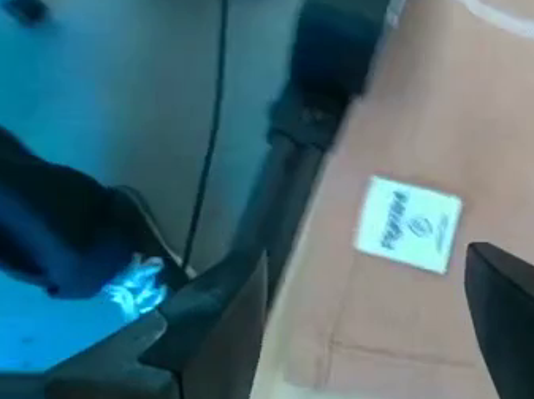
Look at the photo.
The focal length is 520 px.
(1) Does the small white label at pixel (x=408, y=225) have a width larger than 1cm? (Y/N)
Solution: Y
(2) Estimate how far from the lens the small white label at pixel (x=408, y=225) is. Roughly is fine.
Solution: around 7in
